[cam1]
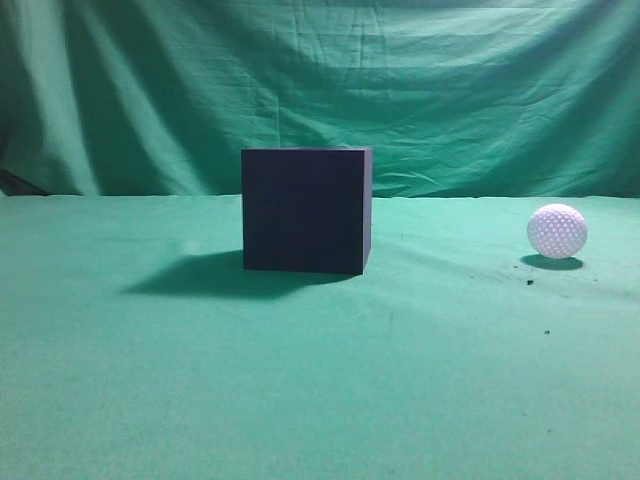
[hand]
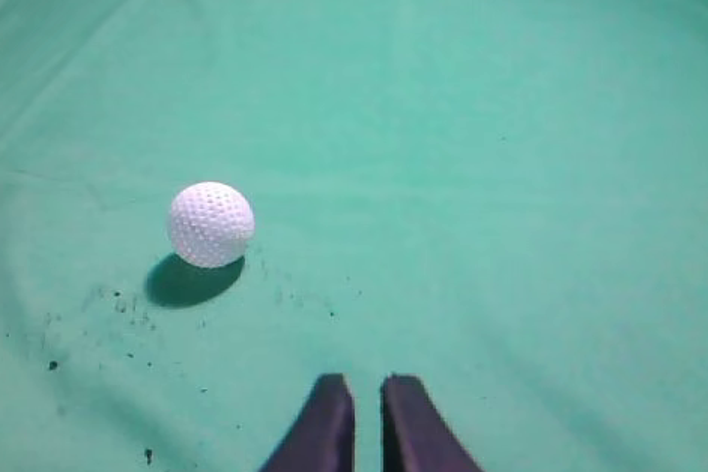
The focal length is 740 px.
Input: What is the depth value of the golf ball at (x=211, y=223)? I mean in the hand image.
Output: 324 millimetres.
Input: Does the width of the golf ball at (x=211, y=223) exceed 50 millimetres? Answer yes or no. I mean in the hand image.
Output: No.
